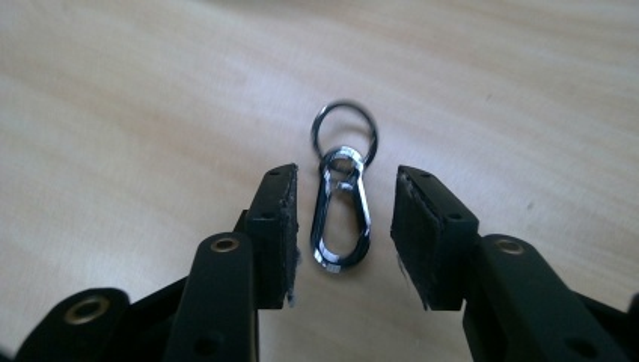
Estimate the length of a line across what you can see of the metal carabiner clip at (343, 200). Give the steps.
Physical size ≈ 7.1 cm
Opposite edges: (343, 269), (345, 102)
Size in pixels = √((345 - 343)² + (269 - 102)²) = 167 px
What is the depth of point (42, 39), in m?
0.15
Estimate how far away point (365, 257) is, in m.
0.13
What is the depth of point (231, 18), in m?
0.16
